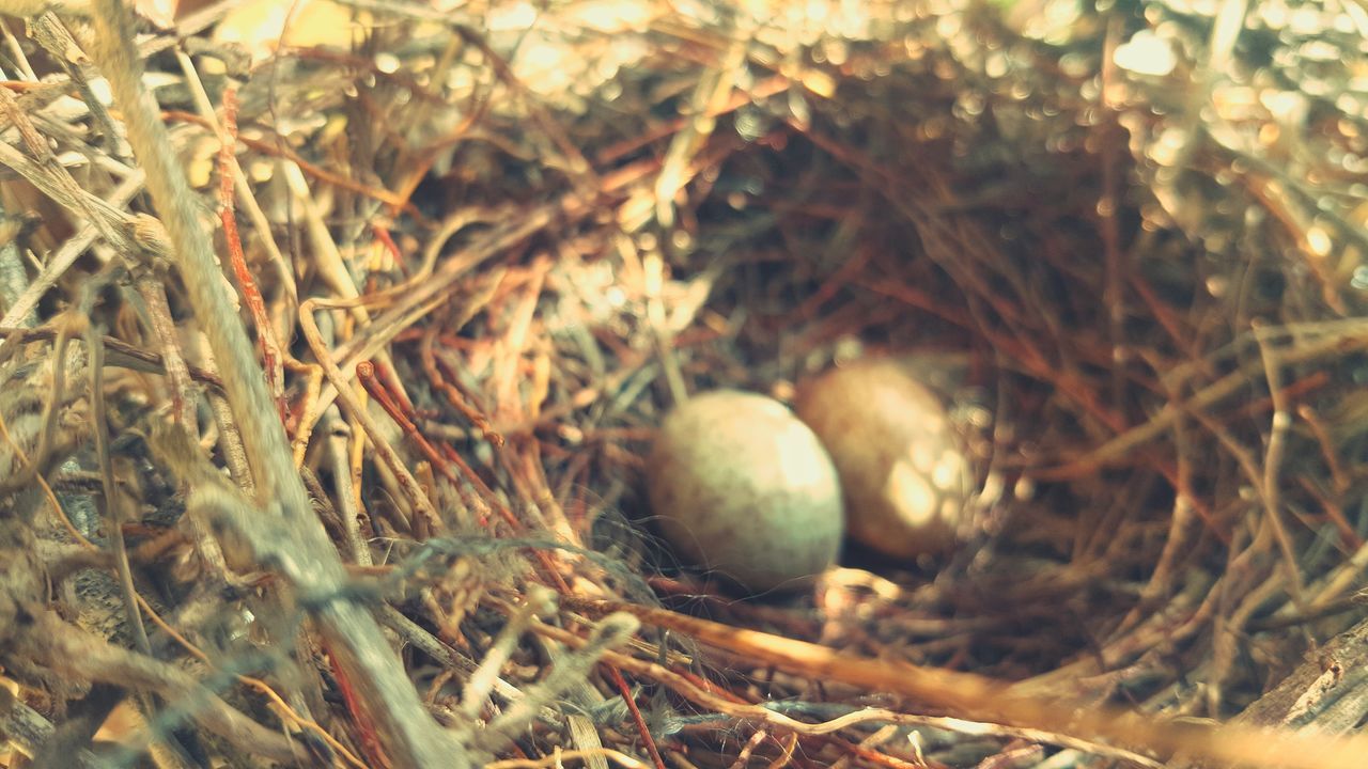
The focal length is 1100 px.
What would you say the width of the speckled egg near [746, 491] is? Give it in m. Roughly is fine. Number only. 0.02
Say the depth of the speckled egg near [746, 491]. Give it in m. Roughly is fine. Number only. 0.11
